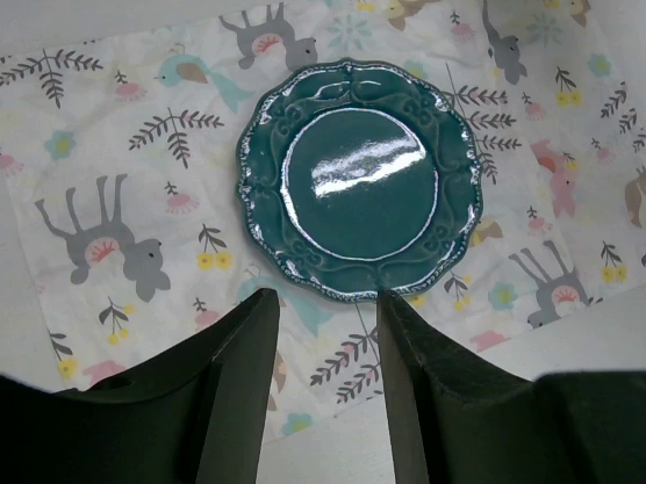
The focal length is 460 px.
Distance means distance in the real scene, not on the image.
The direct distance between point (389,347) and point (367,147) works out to 29.8 cm.
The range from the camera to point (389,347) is 11.2 cm.
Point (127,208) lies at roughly 36.3 cm from the camera.
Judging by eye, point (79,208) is 35.9 cm from the camera.
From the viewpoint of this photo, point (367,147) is 38.9 cm away.
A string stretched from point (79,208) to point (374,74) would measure 26.1 cm.
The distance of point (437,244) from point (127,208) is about 25.1 cm.
